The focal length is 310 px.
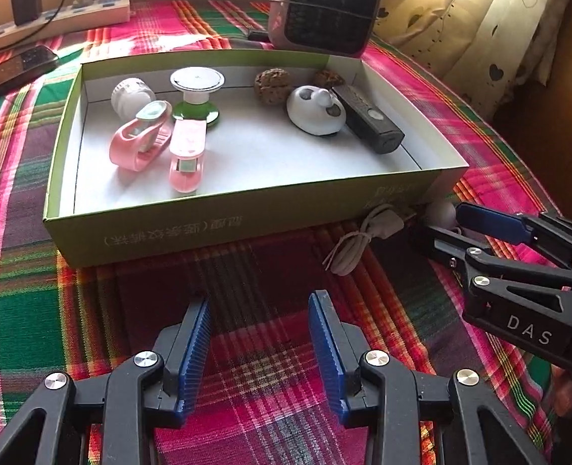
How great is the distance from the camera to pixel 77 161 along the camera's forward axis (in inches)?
5.71

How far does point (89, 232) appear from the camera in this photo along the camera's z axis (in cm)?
10.0

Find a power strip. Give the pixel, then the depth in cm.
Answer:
[54,24], 24.1 cm

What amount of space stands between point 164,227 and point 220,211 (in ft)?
0.078

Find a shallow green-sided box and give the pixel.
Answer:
(209,226)

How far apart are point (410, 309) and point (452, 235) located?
0.146ft

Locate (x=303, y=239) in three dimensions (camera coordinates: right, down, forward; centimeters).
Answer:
(0.9, 0.4, 15.9)

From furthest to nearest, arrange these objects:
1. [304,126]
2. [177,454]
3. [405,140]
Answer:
[405,140], [304,126], [177,454]

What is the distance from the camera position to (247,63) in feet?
0.700

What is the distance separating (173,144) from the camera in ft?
0.455

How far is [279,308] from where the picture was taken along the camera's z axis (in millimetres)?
135

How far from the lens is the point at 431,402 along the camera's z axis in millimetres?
68

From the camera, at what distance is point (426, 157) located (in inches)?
8.42

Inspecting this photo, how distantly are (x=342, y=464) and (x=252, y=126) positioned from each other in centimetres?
20.1

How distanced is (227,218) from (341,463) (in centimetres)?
11.5

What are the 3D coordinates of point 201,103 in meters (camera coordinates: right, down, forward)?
(-0.052, -0.082, 0.179)

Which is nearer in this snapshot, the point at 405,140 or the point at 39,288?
the point at 39,288

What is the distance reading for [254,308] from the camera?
0.433 feet

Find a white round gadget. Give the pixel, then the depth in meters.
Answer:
(316, 112), 0.205 meters

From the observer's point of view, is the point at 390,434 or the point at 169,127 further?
the point at 169,127

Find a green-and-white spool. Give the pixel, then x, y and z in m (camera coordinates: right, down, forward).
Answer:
[198, 92], at (-0.050, -0.082, 0.163)

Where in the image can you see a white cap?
(131, 95)
